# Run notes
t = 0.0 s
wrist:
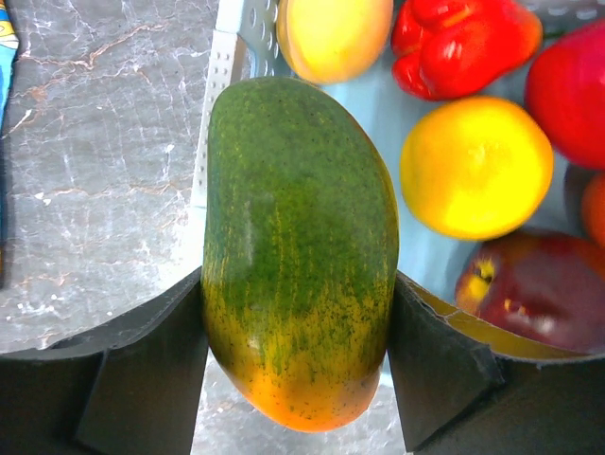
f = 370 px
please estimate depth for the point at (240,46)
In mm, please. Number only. 164
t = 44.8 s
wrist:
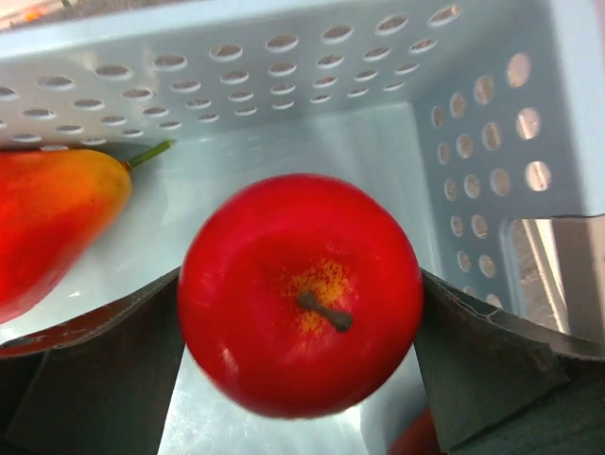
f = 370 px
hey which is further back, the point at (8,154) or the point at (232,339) point at (8,154)
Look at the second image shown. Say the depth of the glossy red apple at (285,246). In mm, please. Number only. 95
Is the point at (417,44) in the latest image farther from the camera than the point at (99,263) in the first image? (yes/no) No.
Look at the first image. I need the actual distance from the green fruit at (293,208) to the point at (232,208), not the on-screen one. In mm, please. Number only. 17
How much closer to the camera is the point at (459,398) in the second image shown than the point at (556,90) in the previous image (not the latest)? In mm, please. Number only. 80
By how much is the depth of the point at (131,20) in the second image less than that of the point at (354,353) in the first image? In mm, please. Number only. 25
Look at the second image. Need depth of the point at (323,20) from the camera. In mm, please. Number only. 89
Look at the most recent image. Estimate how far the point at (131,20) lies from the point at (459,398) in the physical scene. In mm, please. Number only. 122
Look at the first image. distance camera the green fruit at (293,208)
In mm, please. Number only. 97
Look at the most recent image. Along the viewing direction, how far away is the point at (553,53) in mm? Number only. 88
